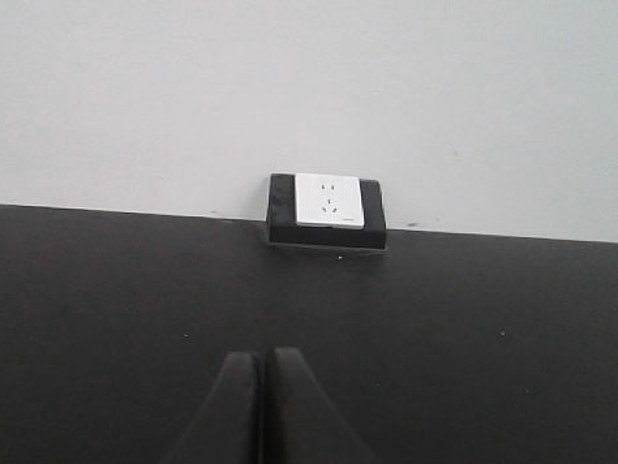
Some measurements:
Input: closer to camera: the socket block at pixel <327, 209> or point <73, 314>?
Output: point <73, 314>
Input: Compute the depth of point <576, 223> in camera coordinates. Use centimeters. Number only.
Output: 93.5
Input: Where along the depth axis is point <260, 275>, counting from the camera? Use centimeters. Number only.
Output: 69.6
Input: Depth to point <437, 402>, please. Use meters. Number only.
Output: 0.497
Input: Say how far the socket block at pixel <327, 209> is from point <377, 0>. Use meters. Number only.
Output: 0.261
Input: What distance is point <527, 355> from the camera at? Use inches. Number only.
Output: 23.1
